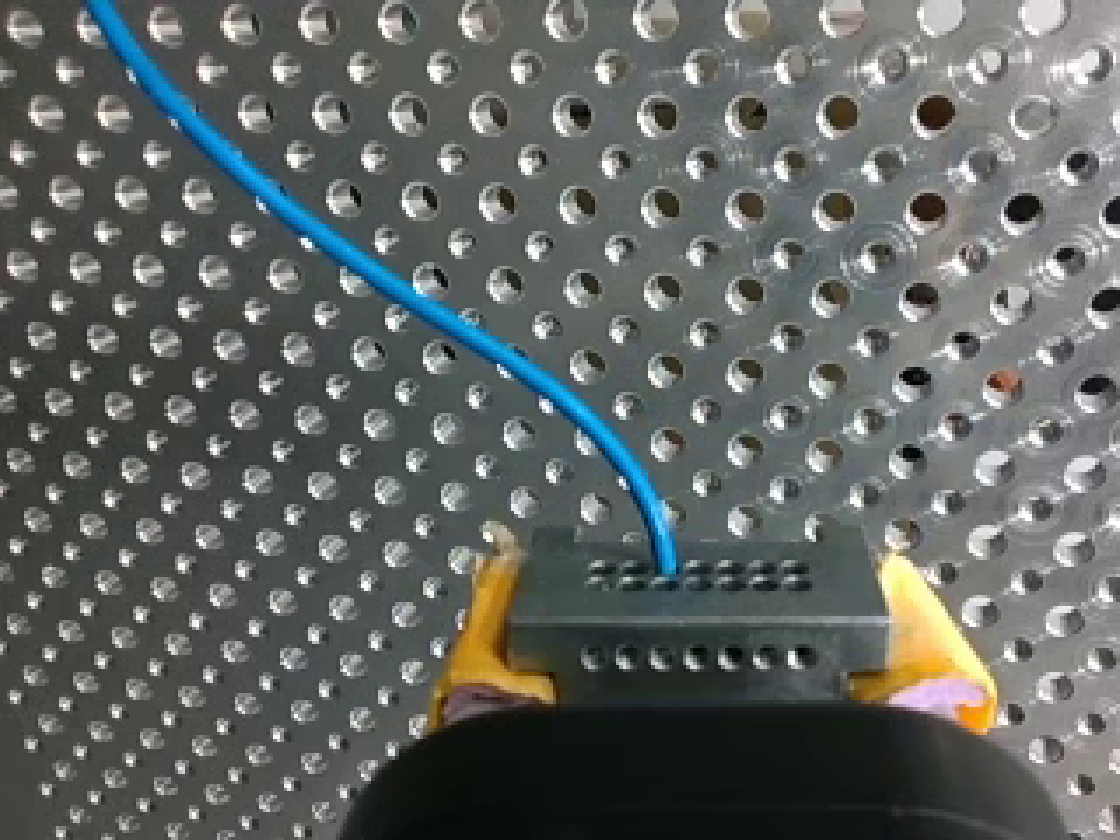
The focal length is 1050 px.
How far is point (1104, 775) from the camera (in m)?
0.280
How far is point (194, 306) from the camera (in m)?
0.287
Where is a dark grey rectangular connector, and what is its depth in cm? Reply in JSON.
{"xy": [754, 628], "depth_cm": 11.0}
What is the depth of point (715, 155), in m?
0.238
